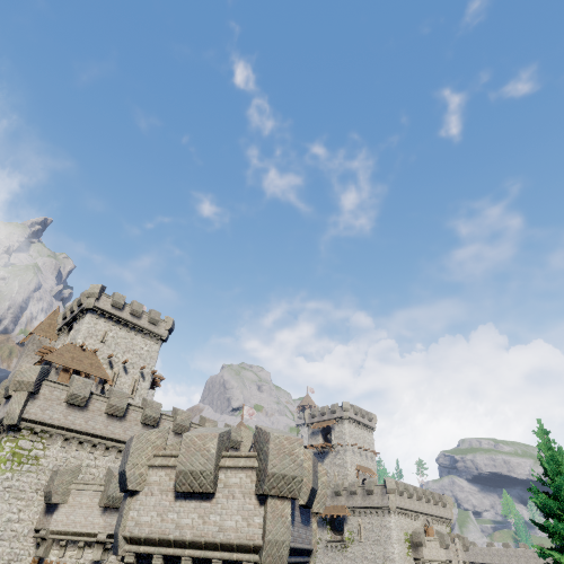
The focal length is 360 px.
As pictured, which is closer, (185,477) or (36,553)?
(185,477)

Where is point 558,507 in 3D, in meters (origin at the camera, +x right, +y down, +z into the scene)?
(14.91, 12.25, 19.51)

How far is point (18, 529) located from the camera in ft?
69.5

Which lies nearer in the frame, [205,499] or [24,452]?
[205,499]

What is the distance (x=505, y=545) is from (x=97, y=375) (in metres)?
83.7

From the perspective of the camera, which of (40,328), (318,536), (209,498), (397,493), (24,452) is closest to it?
(209,498)

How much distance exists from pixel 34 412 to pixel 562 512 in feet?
106

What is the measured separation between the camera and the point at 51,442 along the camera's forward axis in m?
24.0

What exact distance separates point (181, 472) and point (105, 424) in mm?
18425

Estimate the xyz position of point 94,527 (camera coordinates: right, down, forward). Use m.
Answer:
(-11.07, 14.52, 20.64)

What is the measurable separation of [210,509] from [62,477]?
15834mm

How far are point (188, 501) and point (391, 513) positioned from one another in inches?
2039

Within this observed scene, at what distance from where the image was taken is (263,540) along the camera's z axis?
10580mm

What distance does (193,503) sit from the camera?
11698mm

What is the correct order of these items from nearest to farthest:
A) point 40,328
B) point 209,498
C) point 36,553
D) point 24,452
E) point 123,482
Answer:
point 209,498
point 123,482
point 36,553
point 24,452
point 40,328

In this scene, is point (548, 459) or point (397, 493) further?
point (397, 493)

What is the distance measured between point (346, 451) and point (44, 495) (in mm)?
56267

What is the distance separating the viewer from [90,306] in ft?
137

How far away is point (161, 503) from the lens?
11.9 meters

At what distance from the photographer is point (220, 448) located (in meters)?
12.4

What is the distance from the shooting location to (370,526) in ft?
174

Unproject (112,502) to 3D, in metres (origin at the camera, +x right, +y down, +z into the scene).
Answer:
(-10.23, 13.36, 21.17)

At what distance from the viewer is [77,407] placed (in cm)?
2581
